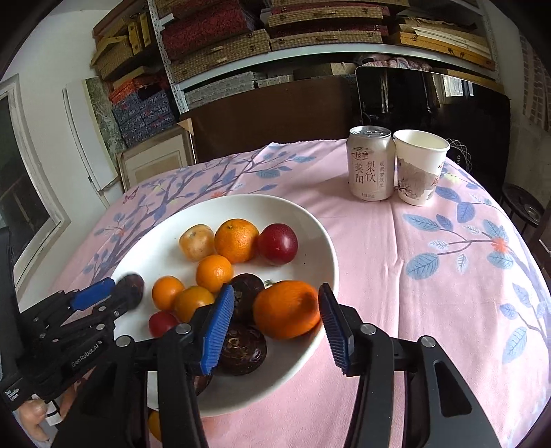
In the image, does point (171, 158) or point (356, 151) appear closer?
point (356, 151)

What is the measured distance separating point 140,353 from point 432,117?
251.9 centimetres

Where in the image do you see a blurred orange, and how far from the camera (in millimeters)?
[286, 308], 125 millimeters

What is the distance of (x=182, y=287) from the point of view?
0.177 meters

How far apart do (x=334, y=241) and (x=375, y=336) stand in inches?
6.23

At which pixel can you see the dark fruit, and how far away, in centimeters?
[133,288], 15.5 centimeters

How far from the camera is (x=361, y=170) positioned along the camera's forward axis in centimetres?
23.7

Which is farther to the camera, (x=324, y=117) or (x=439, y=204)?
(x=324, y=117)

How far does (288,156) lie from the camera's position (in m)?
0.404

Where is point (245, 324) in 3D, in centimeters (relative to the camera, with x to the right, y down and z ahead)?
(-2.3, 6.6, 14.7)

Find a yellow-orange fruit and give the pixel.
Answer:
[155,424]

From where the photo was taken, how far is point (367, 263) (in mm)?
190

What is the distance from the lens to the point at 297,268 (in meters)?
0.196

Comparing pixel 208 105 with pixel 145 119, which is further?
pixel 145 119

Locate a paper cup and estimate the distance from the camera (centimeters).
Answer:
(420, 167), 19.2 centimeters

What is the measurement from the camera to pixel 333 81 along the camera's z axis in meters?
0.750

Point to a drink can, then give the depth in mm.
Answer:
(370, 165), 226 mm

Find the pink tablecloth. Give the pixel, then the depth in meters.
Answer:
(448, 276), 0.146 meters

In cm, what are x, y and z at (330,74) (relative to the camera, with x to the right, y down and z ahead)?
(25.3, -76.0, 77.2)

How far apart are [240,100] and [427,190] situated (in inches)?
38.36

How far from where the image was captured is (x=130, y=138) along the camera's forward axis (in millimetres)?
1128

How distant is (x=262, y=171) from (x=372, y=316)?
1.026ft

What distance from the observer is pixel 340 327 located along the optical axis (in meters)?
0.079
